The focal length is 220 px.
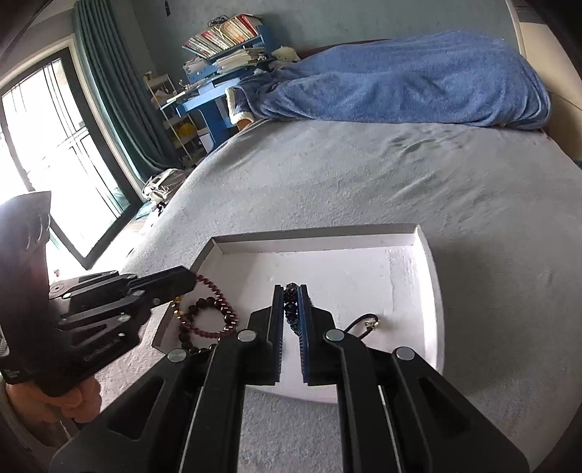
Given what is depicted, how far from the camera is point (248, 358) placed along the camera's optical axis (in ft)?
0.220

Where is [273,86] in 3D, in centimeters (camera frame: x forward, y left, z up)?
(84.2, 6.4, 68.5)

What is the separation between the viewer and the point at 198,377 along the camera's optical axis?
59 mm

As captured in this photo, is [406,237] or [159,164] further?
[159,164]

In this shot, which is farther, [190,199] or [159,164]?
[159,164]

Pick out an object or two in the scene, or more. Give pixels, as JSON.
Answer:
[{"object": "dark red bead bracelet", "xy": [217, 308]}, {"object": "black bead bracelet", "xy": [193, 327]}]

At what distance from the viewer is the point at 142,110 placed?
1.416 metres

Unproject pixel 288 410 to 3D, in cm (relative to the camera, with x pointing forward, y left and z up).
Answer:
(15.8, -0.1, -15.5)

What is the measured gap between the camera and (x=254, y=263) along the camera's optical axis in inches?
12.21

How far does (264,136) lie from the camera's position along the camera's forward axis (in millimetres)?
758

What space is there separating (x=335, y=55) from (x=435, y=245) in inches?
40.51

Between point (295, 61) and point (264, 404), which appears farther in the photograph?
point (295, 61)

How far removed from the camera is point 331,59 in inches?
31.46

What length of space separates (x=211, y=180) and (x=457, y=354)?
2.071ft

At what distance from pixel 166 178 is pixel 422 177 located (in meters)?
1.642

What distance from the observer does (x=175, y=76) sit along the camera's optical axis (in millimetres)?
1488

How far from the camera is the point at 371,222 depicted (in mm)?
308

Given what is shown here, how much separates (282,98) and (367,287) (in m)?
0.857
